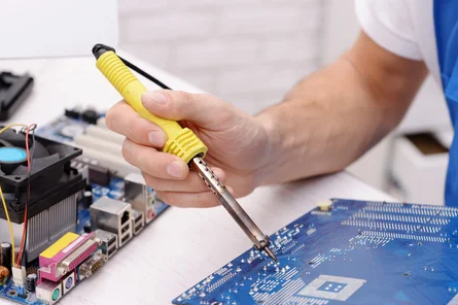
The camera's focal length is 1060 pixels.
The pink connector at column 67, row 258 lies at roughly 28.7 inches from the camera.
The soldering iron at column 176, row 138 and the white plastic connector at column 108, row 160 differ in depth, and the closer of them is the soldering iron.
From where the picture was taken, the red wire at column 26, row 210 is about 28.6 inches away.
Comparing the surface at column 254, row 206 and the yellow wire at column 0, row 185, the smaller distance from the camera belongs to the yellow wire at column 0, row 185.
